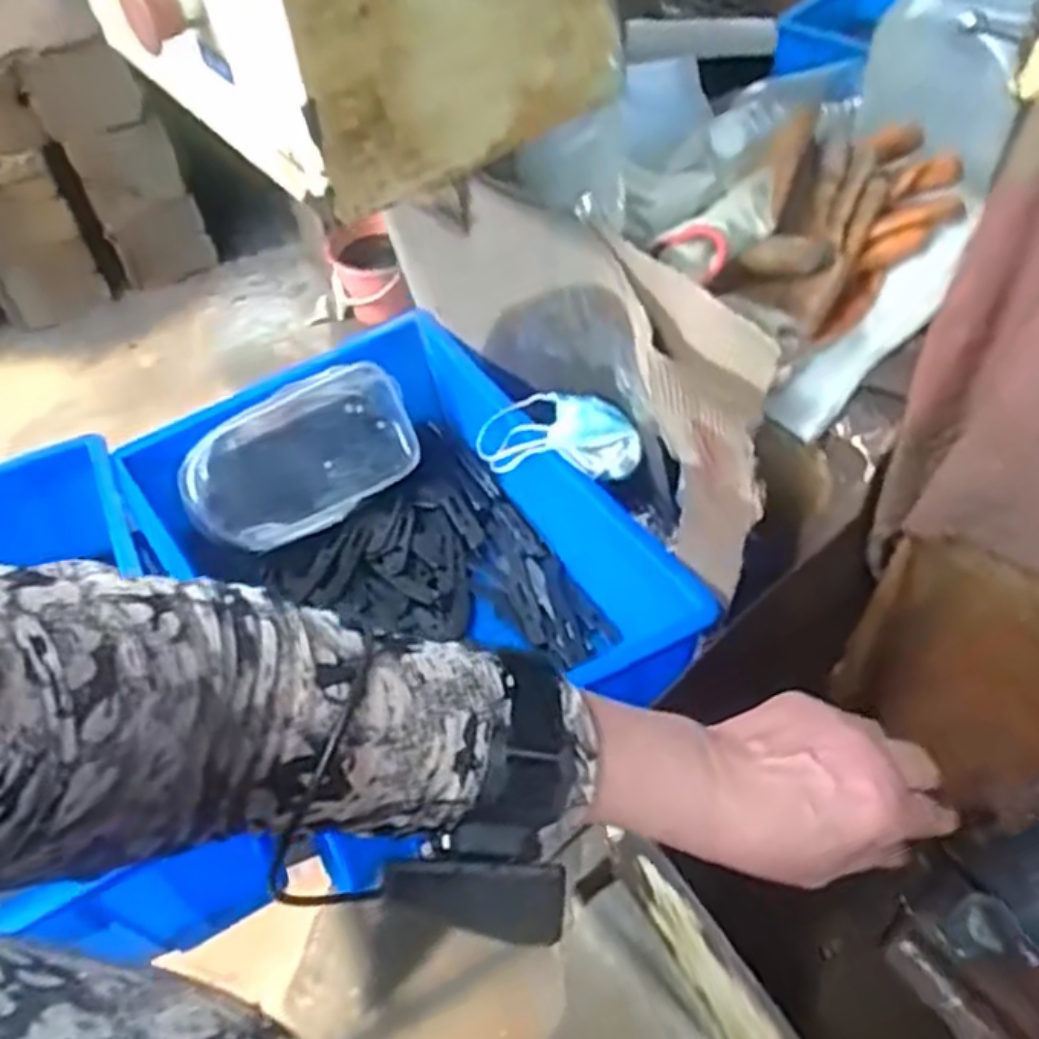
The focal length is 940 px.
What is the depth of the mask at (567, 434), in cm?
73.2
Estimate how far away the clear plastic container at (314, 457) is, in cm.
80.9
